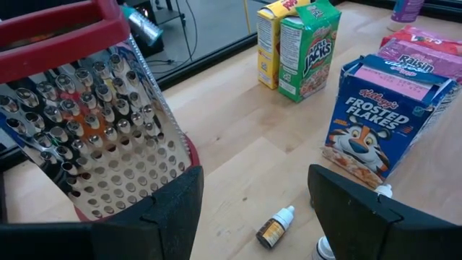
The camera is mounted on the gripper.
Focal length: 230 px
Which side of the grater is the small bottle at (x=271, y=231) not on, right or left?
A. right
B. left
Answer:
B.
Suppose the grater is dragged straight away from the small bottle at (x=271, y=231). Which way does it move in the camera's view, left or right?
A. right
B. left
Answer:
B.
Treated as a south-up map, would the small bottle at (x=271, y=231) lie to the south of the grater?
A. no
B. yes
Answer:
A.
